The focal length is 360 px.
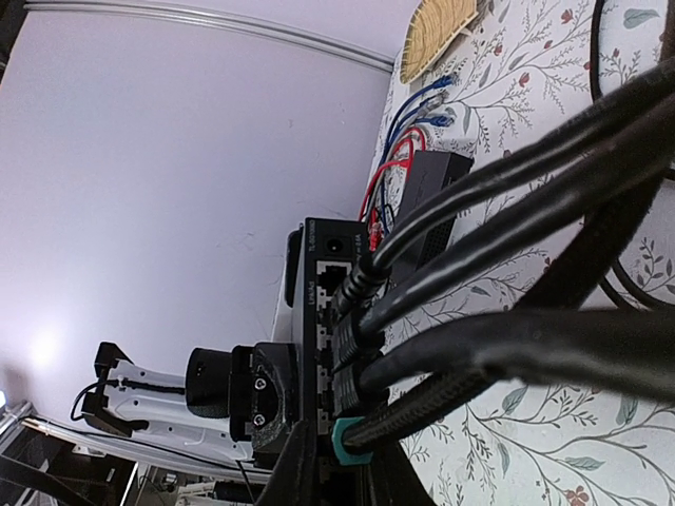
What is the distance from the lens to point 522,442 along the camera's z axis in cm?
19.9

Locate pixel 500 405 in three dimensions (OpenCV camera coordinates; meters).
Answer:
(0.120, 0.115, 0.232)

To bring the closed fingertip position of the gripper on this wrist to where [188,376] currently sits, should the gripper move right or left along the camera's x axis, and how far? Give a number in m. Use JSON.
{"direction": "left", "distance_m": 0.127}

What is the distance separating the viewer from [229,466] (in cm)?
75.2

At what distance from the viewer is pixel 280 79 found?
2.306ft

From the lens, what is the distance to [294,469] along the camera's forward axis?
0.064 m

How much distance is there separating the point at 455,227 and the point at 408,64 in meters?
0.314

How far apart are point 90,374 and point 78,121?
1.895 ft

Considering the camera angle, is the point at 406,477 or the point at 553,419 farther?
the point at 553,419

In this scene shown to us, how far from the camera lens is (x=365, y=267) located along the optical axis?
0.098 m

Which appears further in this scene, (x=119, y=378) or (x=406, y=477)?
(x=119, y=378)

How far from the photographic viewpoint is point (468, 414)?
0.264m

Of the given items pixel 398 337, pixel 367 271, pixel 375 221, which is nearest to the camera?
pixel 367 271

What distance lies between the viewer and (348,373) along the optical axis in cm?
8.8

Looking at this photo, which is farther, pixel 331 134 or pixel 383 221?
pixel 331 134

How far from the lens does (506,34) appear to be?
1.005 feet

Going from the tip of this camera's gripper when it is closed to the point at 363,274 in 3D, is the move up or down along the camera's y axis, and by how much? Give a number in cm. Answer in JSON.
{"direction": "up", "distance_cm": 4.6}

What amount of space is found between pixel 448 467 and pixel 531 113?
1.033ft

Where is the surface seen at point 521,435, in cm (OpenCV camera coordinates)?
(12.5, 12.7, 20.2)

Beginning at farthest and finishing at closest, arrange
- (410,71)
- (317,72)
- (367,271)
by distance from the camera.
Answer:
(317,72), (410,71), (367,271)

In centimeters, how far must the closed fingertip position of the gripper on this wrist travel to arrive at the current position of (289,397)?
6.9

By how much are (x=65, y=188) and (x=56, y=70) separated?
0.288m

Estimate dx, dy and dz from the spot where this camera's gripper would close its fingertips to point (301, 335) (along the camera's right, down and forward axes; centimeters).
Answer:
(-1.5, -2.3, 2.9)

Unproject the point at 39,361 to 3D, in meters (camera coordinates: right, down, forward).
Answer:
(-0.730, 0.268, 0.632)

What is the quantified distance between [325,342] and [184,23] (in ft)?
2.689

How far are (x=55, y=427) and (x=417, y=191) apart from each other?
3.278 feet

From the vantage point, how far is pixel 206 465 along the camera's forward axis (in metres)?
0.732
